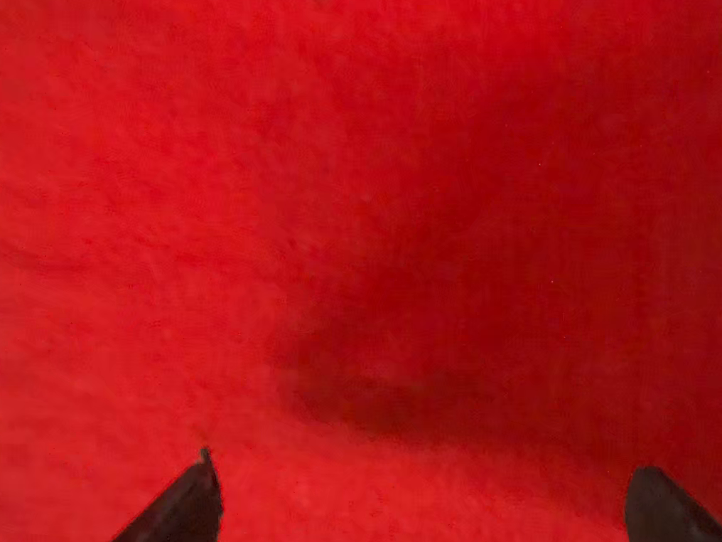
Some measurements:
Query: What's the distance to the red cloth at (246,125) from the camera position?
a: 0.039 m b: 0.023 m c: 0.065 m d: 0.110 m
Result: d
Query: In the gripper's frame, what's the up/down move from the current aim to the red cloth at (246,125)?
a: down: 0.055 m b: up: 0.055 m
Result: b
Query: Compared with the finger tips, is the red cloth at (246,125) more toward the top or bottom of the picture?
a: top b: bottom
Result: a
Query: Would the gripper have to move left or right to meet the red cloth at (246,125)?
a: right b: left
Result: b
